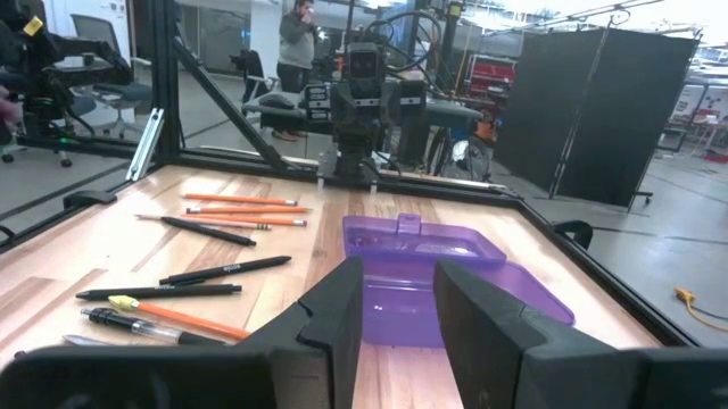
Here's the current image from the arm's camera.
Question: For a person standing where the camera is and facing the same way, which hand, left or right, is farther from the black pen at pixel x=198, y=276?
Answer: Right

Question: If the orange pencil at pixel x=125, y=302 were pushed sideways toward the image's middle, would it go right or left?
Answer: Right

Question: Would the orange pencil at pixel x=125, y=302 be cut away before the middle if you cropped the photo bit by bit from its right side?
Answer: No

